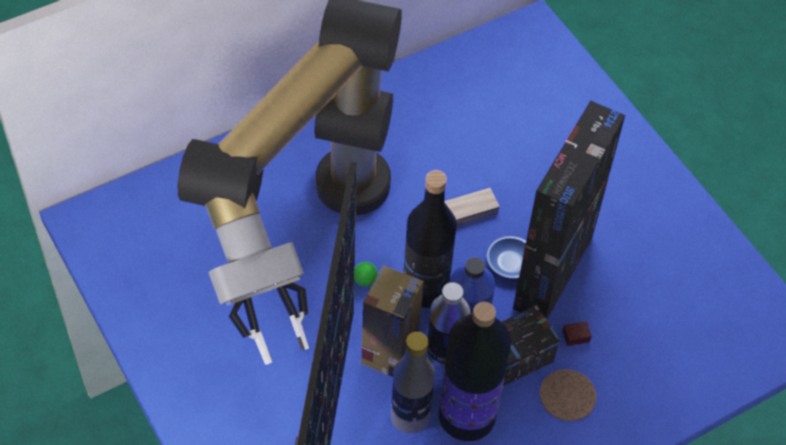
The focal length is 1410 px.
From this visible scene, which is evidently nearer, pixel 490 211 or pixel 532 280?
pixel 532 280

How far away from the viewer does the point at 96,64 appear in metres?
2.167

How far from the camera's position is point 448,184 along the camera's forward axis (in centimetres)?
241.2

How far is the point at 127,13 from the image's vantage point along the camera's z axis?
211.9cm

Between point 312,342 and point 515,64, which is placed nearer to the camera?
point 312,342

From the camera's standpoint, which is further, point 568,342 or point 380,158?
point 380,158

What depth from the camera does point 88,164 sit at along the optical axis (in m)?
2.338

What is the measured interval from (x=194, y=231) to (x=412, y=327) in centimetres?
43.8

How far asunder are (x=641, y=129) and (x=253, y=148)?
76.2cm

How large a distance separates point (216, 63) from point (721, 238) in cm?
88.8

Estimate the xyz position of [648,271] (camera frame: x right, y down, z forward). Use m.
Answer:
(0.420, 0.080, 2.326)

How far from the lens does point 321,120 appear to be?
2208 millimetres

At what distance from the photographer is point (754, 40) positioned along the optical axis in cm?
352.7

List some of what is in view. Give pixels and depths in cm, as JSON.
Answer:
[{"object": "ball", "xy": [365, 273], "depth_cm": 226.1}, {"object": "bottle", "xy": [431, 239], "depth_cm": 211.5}]

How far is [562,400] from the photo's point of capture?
2182mm

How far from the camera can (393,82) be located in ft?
8.321

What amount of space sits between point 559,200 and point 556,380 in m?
0.345

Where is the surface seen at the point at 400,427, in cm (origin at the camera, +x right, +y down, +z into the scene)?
(1.2, 31.1, 213.9)
